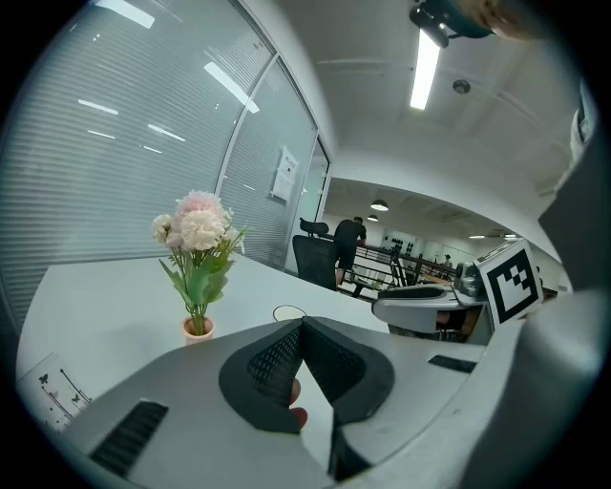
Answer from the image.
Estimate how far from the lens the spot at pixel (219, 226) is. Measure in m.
0.14
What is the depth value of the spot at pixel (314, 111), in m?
1.44
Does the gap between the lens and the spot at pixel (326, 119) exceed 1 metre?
yep
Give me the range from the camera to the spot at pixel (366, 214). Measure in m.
4.29
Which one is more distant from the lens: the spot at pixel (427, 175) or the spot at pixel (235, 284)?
spot at pixel (427, 175)
